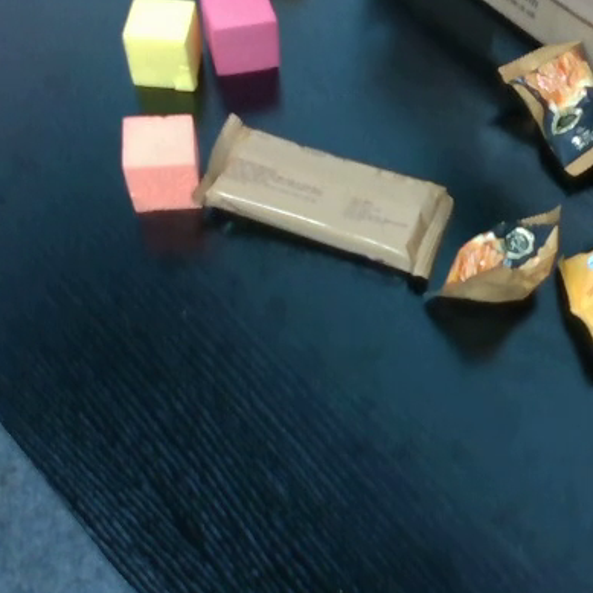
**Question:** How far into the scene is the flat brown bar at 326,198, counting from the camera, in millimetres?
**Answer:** 498 mm

